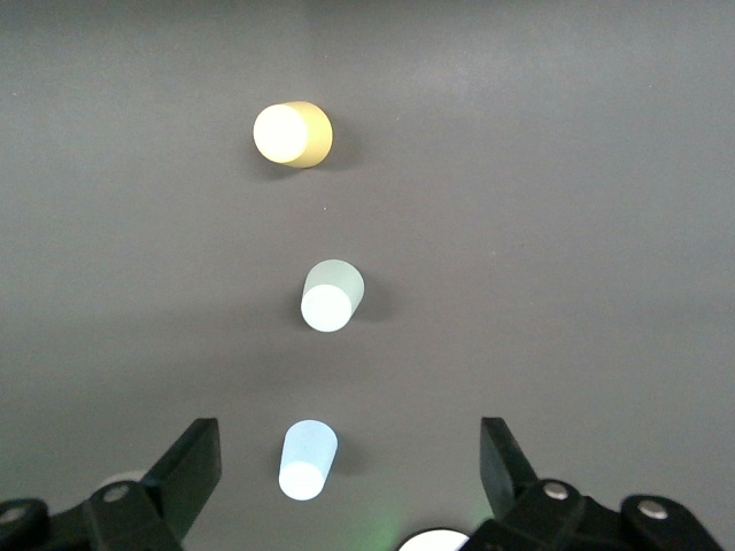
What's the range from the camera to the spot at (132,444)?
Options: 647 mm | 1328 mm
-> 647 mm
I'm wondering how far the spot at (554,224) is from the spot at (295,201).
Options: 162 mm | 324 mm
-> 324 mm
How far does the camera sit from the spot at (527,99)?
Options: 177 mm | 516 mm | 302 mm | 883 mm
-> 516 mm
